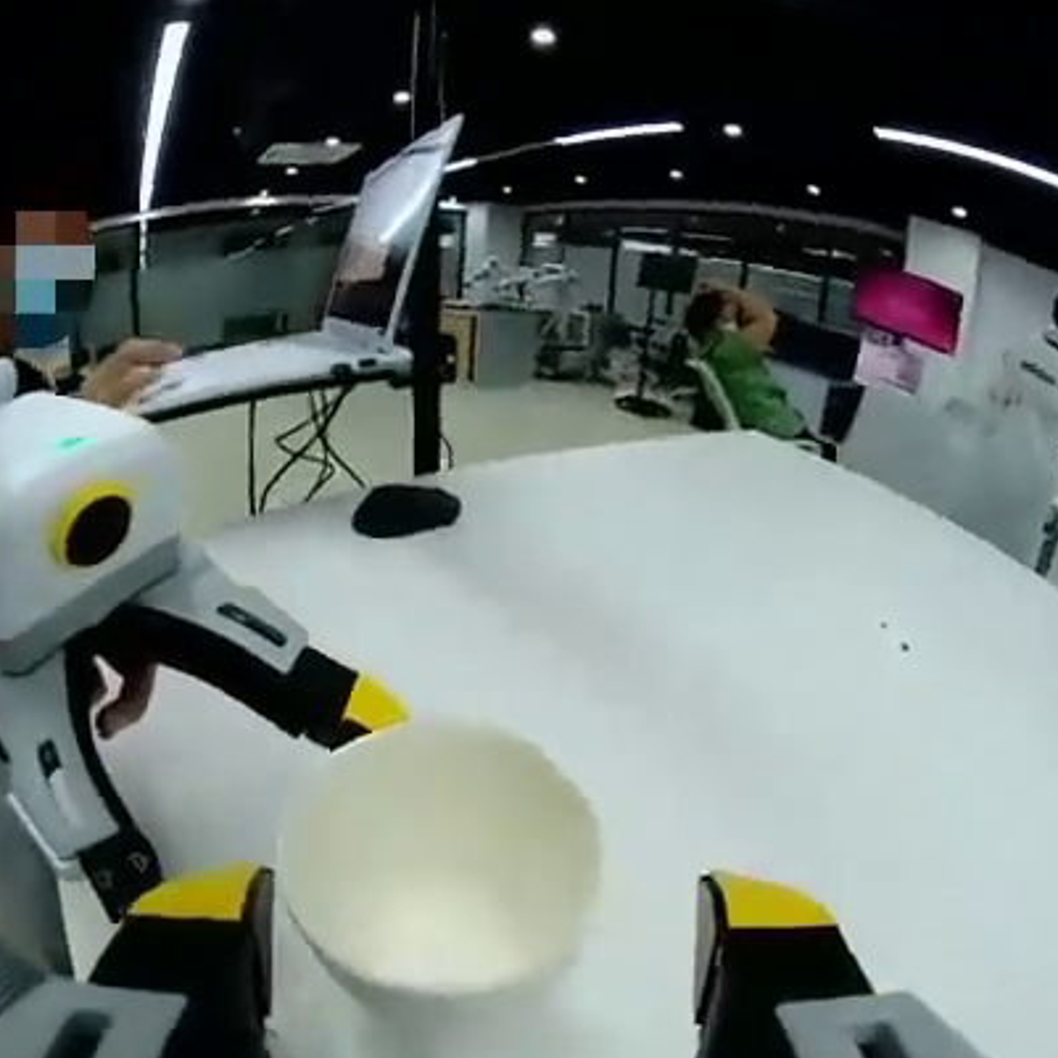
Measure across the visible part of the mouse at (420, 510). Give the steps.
Real size: about 9.8 cm
Edge pixels: (357, 510), (460, 510)
Apparent size = 460 - 357 = 103 px
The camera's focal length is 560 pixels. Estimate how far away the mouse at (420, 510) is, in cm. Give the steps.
Distance from the camera = focal length * real size / apparent size = 560 * 9.8 / 103 = 53.3 cm
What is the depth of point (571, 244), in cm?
486.0
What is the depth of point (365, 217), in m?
0.573
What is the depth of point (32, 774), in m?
0.117
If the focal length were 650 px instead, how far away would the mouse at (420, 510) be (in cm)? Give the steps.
Distance from the camera = focal length * real size / apparent size = 650 * 9.8 / 103 = 61.8 cm
